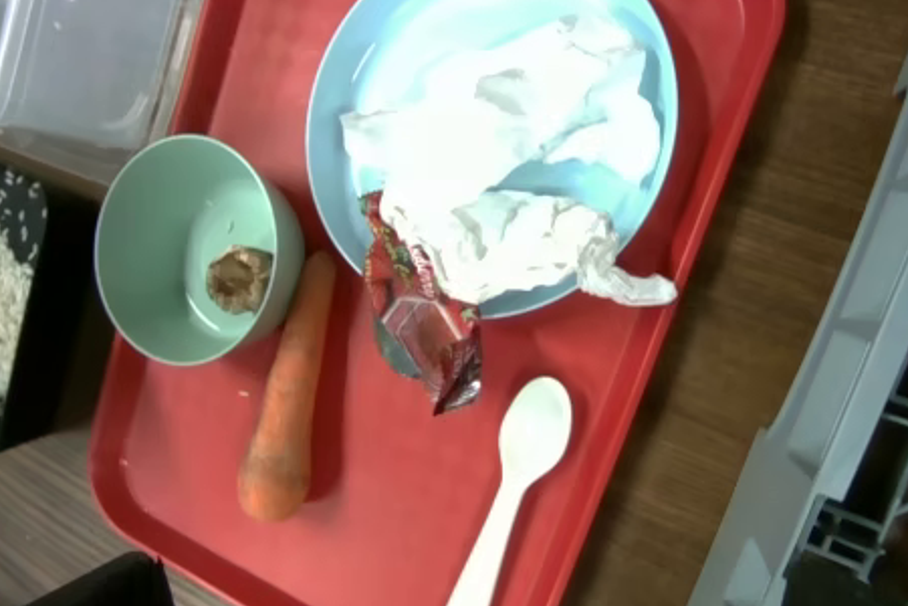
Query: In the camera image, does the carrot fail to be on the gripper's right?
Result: yes
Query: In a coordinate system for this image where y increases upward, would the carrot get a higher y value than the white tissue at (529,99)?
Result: no
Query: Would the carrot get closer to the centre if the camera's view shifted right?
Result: no
